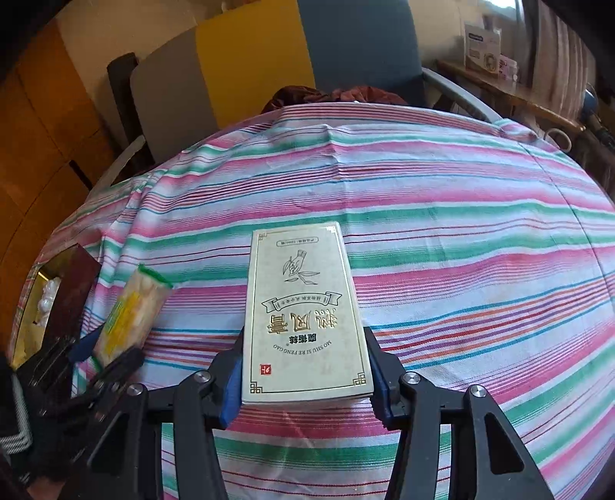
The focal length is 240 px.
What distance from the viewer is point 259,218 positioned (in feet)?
0.72

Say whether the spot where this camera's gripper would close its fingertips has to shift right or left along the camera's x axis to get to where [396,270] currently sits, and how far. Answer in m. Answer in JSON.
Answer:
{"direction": "right", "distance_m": 0.066}

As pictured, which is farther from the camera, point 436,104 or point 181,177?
point 436,104

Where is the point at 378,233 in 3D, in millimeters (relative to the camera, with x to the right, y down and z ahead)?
(59, -29, 186)

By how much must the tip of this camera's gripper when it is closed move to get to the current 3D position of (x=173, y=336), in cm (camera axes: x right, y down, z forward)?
(-11.0, 1.9, 3.7)

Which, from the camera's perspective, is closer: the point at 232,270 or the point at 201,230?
the point at 232,270

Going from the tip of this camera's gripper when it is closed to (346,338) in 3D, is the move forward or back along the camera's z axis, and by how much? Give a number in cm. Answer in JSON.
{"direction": "back", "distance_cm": 3.7}

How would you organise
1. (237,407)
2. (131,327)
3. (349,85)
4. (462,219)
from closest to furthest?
(237,407) < (131,327) < (462,219) < (349,85)

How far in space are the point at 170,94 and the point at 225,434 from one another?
1.03 meters

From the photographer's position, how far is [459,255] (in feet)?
0.53

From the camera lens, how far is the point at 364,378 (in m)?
0.08

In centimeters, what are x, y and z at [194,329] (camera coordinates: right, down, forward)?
(-8.7, 4.7, 16.7)

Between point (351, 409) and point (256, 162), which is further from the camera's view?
point (256, 162)

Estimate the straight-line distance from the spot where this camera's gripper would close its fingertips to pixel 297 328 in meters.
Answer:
0.04

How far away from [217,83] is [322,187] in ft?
2.48

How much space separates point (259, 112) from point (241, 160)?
584 mm

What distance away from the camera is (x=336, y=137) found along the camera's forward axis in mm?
266

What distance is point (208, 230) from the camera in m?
0.23

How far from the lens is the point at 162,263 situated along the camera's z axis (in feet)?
0.70

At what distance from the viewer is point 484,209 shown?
0.583 ft

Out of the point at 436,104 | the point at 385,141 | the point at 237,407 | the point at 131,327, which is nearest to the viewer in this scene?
the point at 237,407

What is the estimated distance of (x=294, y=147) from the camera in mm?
272

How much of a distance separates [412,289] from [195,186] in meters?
0.28

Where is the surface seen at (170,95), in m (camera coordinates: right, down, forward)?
(-0.526, -0.670, 0.618)

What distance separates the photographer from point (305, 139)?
0.903 feet

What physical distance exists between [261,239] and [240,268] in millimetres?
72
